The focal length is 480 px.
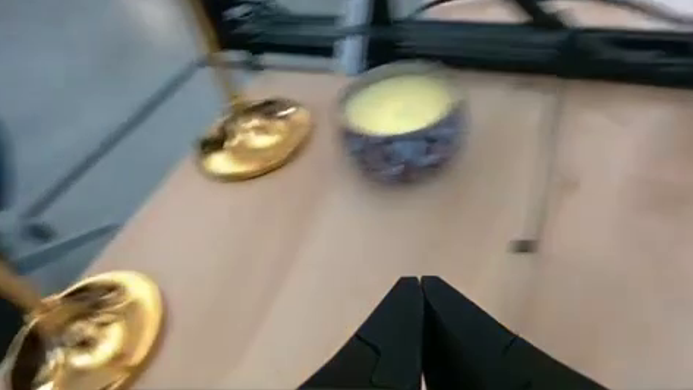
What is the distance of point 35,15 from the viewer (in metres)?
3.09

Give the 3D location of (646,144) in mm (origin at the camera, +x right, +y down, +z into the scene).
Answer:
(271, -46, 410)

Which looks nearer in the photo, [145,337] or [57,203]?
[145,337]

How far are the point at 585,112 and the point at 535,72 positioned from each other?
0.260ft

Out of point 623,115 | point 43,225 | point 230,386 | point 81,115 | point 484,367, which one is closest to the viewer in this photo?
point 484,367

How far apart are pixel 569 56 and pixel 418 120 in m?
0.35

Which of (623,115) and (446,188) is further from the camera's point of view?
(623,115)

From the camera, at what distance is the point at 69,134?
2063 millimetres

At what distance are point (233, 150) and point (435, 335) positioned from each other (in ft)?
0.69

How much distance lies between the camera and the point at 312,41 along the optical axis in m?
0.62

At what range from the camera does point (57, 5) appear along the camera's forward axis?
314.3 cm

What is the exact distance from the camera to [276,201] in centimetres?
24.6

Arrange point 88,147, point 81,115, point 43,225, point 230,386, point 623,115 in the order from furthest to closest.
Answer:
point 81,115
point 88,147
point 43,225
point 623,115
point 230,386

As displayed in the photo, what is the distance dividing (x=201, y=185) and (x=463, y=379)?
0.23 m

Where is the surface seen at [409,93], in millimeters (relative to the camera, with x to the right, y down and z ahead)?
(31, -49, 228)

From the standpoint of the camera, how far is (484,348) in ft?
0.22

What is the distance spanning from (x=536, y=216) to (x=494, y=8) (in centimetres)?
32.1

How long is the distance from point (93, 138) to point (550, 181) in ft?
6.58

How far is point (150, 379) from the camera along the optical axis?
19.1 centimetres

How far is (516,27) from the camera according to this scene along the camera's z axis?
0.53 m

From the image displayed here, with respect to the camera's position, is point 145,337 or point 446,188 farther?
point 446,188

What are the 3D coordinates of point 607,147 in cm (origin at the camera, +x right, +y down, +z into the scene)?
(23.9, -4.4, 41.9)

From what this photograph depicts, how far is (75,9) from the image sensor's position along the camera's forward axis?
3068 mm
